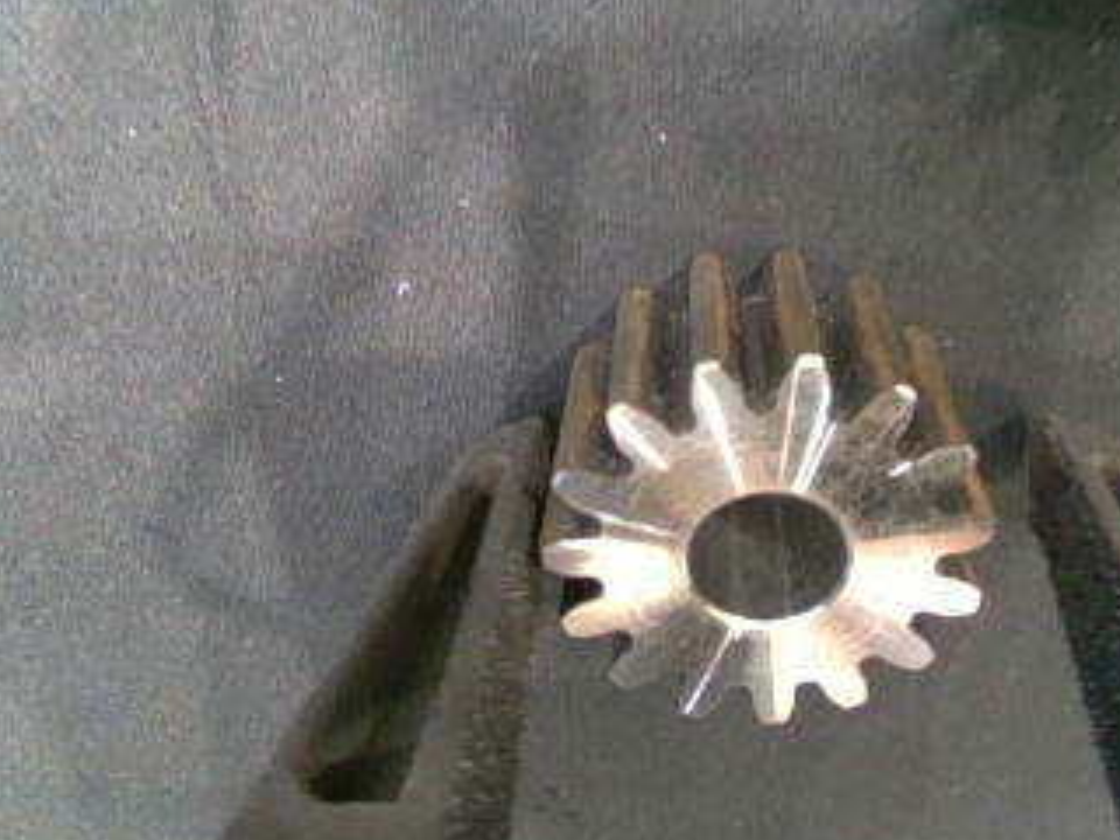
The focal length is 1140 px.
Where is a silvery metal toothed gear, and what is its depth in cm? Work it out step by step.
Location: (764, 505)
Edges: (557, 448), (991, 528)
Apparent size = √((991 − 557)² + (528 − 448)²) = 441 px
True size ≈ 4.0 cm
Depth = focal length × true size / apparent size = 1140 × 4.0 / 441 = 10.3 cm
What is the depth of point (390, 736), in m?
0.084
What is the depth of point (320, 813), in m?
0.073
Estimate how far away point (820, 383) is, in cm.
9.8
